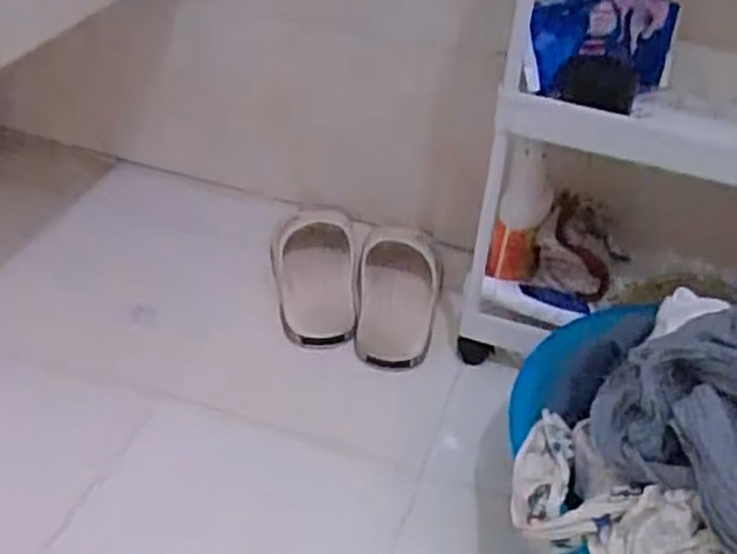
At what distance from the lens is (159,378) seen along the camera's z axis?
0.983 m

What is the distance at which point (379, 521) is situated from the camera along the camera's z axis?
0.894 meters

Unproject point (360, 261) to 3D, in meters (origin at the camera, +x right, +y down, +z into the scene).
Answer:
(-0.010, -0.020, 1.109)

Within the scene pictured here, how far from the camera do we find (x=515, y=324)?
970mm

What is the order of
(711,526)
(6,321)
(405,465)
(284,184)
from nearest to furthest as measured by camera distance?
1. (711,526)
2. (405,465)
3. (6,321)
4. (284,184)

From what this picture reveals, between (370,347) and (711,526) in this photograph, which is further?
(370,347)

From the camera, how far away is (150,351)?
39.96 inches

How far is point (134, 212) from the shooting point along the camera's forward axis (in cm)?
135.1

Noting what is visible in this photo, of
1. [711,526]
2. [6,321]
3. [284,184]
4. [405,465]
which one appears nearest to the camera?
[711,526]

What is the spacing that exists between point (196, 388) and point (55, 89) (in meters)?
0.545

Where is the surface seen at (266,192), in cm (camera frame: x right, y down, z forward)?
(-15.1, -12.5, 128.3)

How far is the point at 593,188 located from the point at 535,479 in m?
0.420

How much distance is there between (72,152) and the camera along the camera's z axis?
1.301 meters

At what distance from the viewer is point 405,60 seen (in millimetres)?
1113

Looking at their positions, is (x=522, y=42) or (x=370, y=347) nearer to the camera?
(x=522, y=42)

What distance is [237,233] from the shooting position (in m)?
1.288

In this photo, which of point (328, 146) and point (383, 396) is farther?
point (328, 146)

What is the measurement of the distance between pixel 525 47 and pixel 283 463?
49.1 cm

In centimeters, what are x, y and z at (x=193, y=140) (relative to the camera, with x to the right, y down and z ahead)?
(-25.9, -20.1, 128.4)

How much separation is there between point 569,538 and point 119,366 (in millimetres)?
572

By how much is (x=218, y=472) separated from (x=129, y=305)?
0.938 feet

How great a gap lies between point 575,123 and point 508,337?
28.5cm

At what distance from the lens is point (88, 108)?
1.266m
